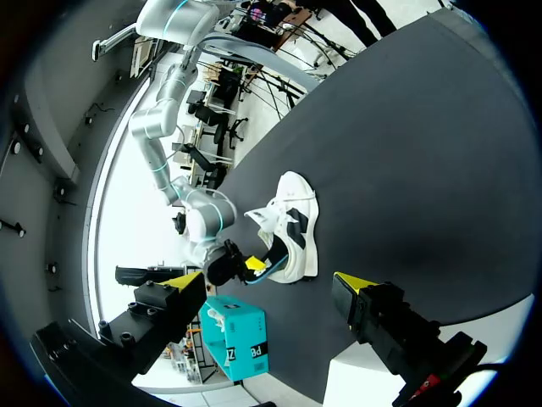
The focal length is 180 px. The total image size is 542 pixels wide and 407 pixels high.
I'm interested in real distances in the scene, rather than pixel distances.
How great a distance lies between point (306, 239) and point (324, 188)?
13.3cm

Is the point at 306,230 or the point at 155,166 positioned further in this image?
the point at 155,166

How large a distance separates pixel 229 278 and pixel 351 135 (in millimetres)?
470

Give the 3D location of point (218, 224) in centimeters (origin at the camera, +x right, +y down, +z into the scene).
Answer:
(-16.7, 5.3, 56.7)

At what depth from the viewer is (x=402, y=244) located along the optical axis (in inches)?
9.81

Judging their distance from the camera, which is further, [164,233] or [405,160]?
[164,233]

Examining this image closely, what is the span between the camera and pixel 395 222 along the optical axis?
0.268m

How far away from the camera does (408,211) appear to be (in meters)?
0.247

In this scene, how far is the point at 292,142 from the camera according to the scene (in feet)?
1.823

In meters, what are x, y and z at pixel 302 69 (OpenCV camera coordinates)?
(0.428, -1.765, 1.762)

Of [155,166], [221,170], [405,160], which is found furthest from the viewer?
[221,170]

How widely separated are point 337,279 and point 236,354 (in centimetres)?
60.0

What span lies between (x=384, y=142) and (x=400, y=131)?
0.044 m

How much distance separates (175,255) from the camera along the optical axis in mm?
2858

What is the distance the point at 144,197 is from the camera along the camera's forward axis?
9.150 ft

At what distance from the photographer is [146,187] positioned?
2.855 m

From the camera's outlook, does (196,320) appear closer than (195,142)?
Yes

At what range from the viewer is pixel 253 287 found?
654mm

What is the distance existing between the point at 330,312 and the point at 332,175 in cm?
32.7

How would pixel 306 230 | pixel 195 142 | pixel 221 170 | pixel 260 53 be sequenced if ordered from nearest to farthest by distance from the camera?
pixel 306 230 < pixel 260 53 < pixel 221 170 < pixel 195 142

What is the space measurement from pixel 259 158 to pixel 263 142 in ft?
0.236

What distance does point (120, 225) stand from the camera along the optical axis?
95.21 inches

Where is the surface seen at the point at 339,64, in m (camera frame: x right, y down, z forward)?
(0.702, -1.437, 1.266)
